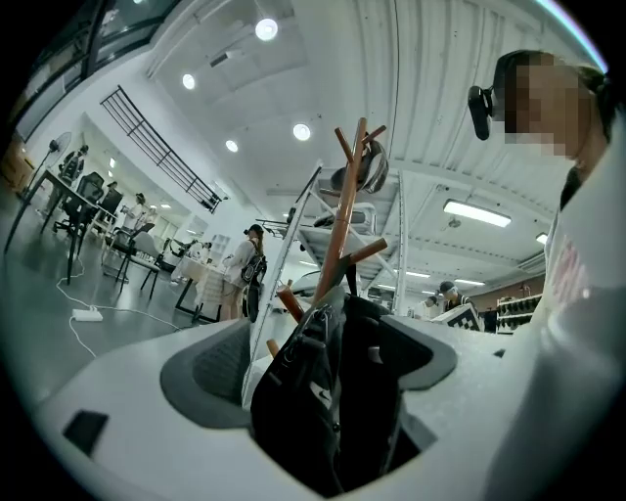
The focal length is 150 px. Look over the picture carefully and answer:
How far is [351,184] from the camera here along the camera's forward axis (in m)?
0.31

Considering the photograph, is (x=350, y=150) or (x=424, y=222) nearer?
(x=350, y=150)

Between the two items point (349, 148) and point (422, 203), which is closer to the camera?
point (349, 148)

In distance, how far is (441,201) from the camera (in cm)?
183.1

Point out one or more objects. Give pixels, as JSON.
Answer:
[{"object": "bag", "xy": [313, 390]}]

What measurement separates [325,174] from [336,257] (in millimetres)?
884

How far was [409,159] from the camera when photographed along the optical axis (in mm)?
1503

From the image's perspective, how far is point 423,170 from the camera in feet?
4.72

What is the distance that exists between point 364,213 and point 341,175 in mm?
431

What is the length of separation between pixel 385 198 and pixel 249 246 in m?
1.53

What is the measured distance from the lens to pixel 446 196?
1.72 m

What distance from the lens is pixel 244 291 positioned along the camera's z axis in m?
1.68

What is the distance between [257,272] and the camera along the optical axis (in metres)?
1.68

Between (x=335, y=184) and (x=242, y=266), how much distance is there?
160.3 centimetres

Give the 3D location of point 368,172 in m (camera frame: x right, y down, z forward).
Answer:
(0.127, -0.178, 0.320)

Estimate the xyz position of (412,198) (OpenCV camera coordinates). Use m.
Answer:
(1.566, -0.787, 2.062)

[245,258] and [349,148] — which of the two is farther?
[245,258]

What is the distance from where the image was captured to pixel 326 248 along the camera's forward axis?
1.01 m
